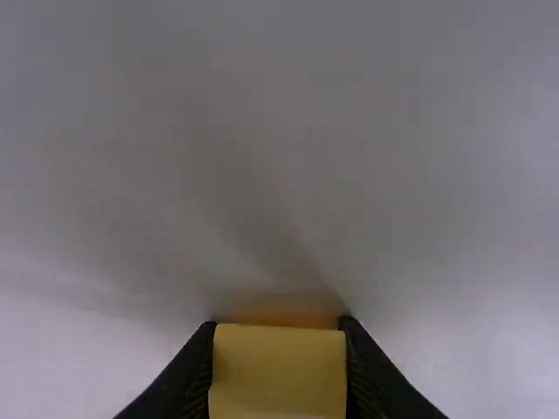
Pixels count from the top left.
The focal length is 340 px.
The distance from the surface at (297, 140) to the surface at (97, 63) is 4.3cm.
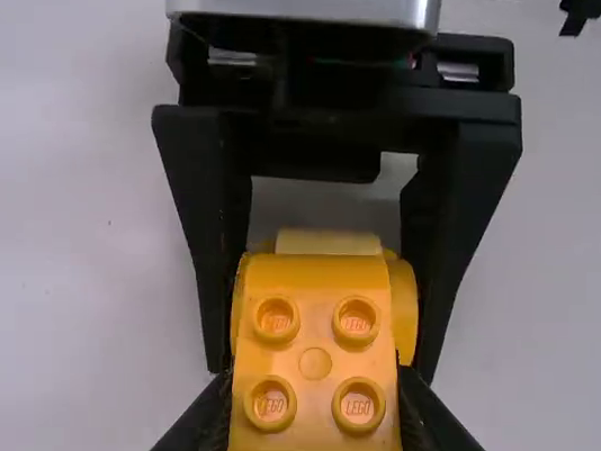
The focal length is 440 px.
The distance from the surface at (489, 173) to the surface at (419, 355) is 5.8cm.
